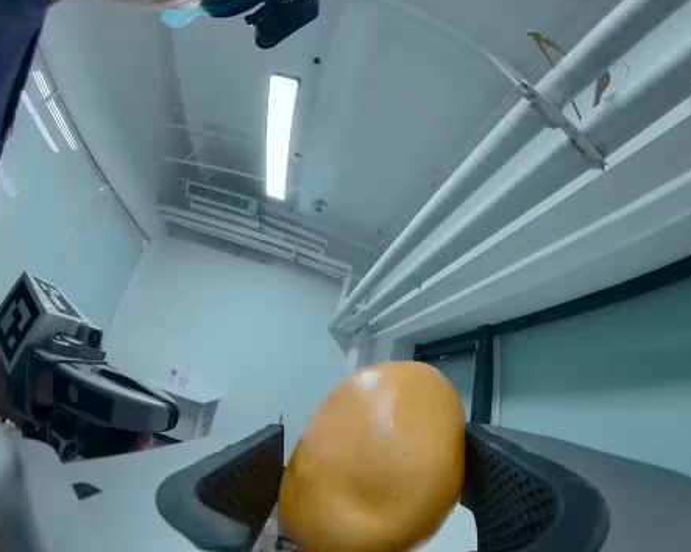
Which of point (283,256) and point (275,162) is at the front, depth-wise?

point (275,162)

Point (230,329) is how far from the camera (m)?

2.97 m

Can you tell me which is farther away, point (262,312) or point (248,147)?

point (262,312)

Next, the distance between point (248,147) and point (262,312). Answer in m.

2.08 m

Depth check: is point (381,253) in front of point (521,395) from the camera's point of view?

no

